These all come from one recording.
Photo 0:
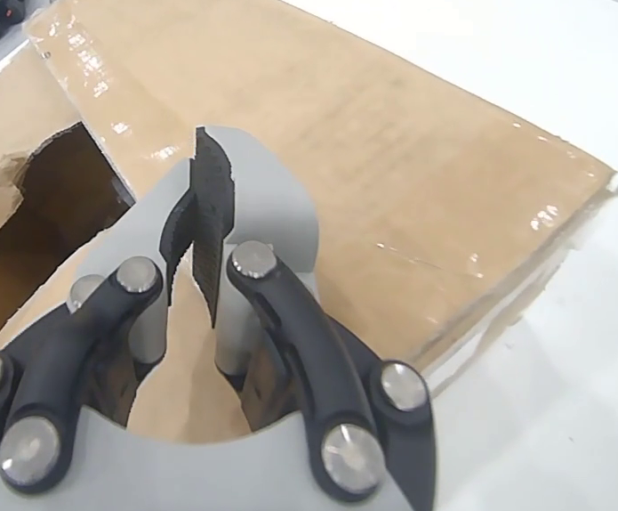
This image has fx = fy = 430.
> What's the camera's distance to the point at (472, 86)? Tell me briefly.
33.7 centimetres or so.
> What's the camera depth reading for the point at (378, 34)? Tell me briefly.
It's about 37.8 centimetres away.
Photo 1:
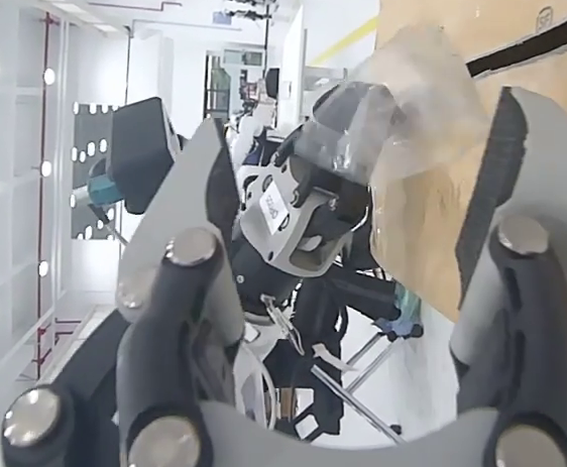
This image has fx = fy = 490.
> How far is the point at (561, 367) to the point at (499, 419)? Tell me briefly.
I'd say 1.1 centimetres.
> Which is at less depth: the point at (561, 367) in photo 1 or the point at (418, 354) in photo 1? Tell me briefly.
The point at (561, 367) in photo 1 is closer.
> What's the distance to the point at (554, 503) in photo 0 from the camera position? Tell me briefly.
Looks like 25.4 centimetres.
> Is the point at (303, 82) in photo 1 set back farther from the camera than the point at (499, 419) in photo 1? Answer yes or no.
Yes
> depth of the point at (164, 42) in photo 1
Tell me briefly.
681.8 centimetres, roughly.
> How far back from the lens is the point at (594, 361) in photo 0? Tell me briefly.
26.9 centimetres or so.
